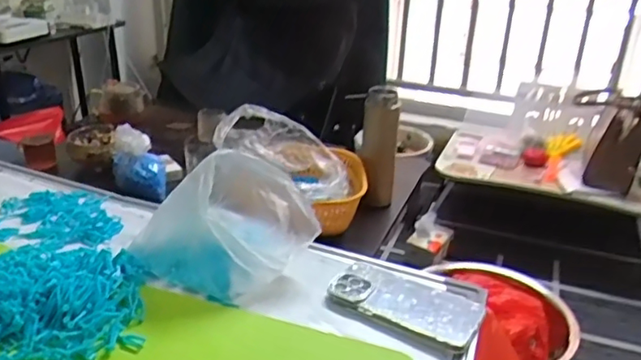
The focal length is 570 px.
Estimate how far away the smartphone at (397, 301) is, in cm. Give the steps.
Opposite edges: (327, 288), (481, 323)
Real span across the view ≈ 17.8 cm
Span in the image = √((481 − 327)² + (323 − 288)²) = 158 px
Depth = focal length × real span / span in the image = 570 × 17.8 / 158 = 64.2 cm
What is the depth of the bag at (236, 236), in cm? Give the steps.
Opposite edges: (280, 168), (168, 284)
Real span across the view ≈ 18.6 cm
Span in the image = √((280 − 168)² + (284 − 168)²) = 161 px
Depth = focal length × real span / span in the image = 570 × 18.6 / 161 = 65.9 cm
